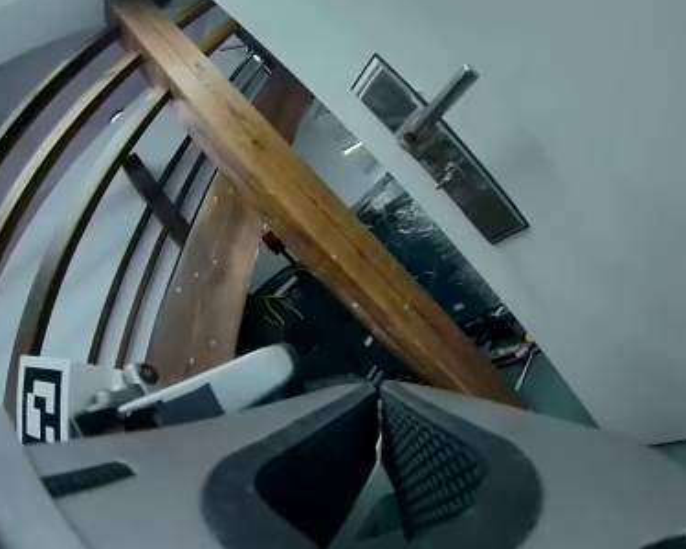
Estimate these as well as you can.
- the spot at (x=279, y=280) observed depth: 4 feet.
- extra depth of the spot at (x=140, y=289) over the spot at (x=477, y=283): 2 feet.
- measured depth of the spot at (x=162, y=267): 6 feet.
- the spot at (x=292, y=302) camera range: 4 feet.
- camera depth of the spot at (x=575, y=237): 1 foot.
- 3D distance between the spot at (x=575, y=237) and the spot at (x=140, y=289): 7 feet.
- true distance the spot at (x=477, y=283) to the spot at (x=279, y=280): 3 feet.
